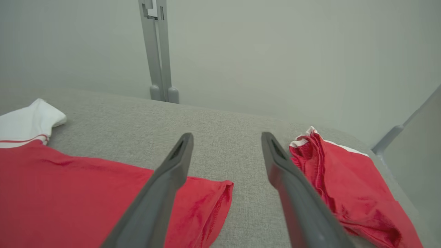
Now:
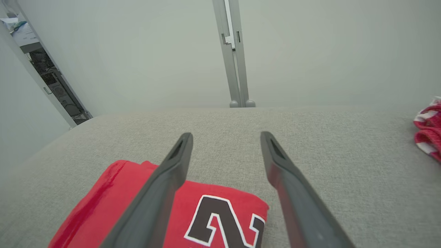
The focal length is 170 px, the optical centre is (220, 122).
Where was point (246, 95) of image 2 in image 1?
[169, 81]
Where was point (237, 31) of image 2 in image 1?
[161, 6]
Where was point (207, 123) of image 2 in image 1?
[92, 117]
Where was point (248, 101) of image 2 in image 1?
[171, 88]
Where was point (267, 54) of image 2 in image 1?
[193, 42]
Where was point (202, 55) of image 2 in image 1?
[117, 23]
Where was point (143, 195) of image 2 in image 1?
on the gripper
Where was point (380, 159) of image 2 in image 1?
[250, 181]
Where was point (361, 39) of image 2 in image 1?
[279, 51]
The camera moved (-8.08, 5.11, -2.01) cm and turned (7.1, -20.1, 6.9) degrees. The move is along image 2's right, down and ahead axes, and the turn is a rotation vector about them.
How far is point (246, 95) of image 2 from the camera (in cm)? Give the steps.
In image 1: (169, 81)
Lens distortion: small
Corrected for the turn = (169, 81) rotated by (-7.1, 20.1, -6.9) degrees = (227, 107)
Parallax in x = 227 - 246 = -19 px
Pixels from centre = 227 - 220 = 7 px
Depth = (focal length · move right - pixels from centre · move ahead) / parallax = (170 · (-8.08) - 7 · (-2.01)) / (-19) = (-1373.6 - (-14.07)) / (-19) = -1359.53 / (-19) = 71.6 cm
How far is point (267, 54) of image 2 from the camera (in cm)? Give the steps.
In image 1: (193, 42)
Lens distortion: small
Corrected for the turn = (193, 42) rotated by (-7.1, 20.1, -6.9) degrees = (245, 67)
Parallax in x = 245 - 267 = -22 px
Pixels from centre = 245 - 220 = 25 px
Depth = (focal length · move right - pixels from centre · move ahead) / parallax = (170 · (-8.08) - 25 · (-2.01)) / (-22) = (-1373.6 - (-50.25)) / (-22) = -1323.35 / (-22) = 60.2 cm
